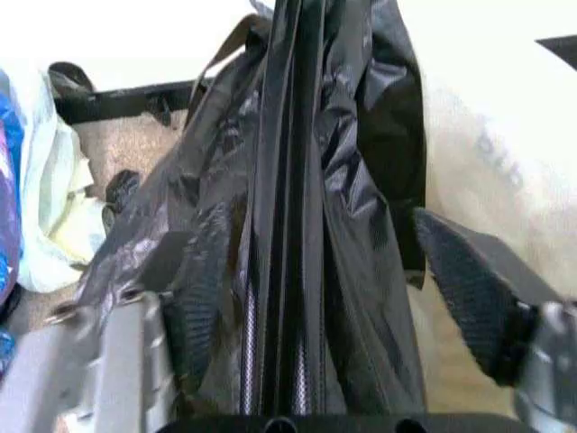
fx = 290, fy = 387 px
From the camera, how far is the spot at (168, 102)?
53.7 centimeters or so.
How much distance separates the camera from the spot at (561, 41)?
That's 40.8 centimeters.
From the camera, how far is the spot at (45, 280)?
44.6 centimeters from the camera.
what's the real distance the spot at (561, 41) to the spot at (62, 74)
About 78.7 centimeters apart.
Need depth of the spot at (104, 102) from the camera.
Approximately 55.1 centimeters.
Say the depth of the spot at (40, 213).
The camera is 43.2 centimeters from the spot at (40, 213).
